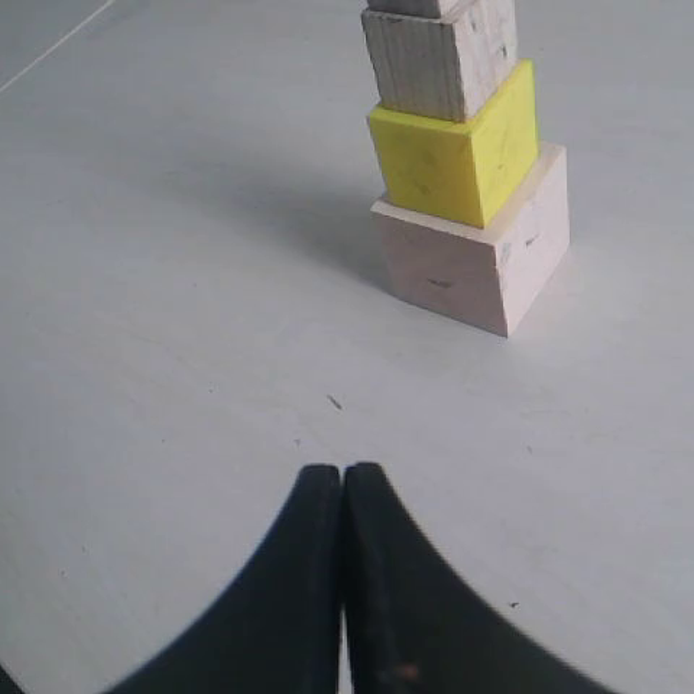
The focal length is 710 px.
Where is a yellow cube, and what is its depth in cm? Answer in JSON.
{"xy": [446, 169], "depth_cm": 34.7}
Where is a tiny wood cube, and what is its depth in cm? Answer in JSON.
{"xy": [474, 275], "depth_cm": 38.3}
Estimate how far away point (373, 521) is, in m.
0.095
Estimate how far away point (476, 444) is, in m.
0.380
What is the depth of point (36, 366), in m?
0.519
